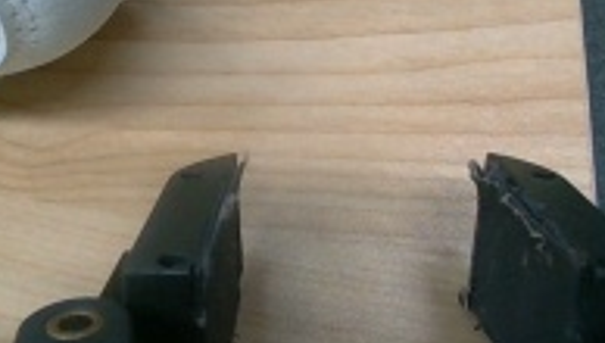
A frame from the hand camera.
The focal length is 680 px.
Give an estimate of the distance between the surface at column 456, row 26 and the surface at column 422, row 322.
The straight-line distance between the surface at column 456, row 26 and the surface at column 422, row 322 is 0.063 metres.
How far is the surface at column 213, row 316 to the surface at column 23, row 116?
Going straight from the surface at column 213, row 316 to the surface at column 23, row 116 covers 0.075 metres.
need distance the surface at column 216, row 257 to the surface at column 375, row 116
From the surface at column 216, row 257 to the surface at column 375, row 116 it is 0.060 metres.
If you measured from the camera, how much farther would the surface at column 23, row 116 be than the surface at column 213, row 316?
The depth of the surface at column 23, row 116 exceeds that of the surface at column 213, row 316 by 0.054 metres.
Compute the depth of the surface at column 10, row 60 in camera coordinates.
The distance between the lens and the surface at column 10, row 60 is 0.105 metres.
Estimate the camera's range to the surface at column 456, row 26.
The camera is separated from the surface at column 456, row 26 by 0.140 metres.
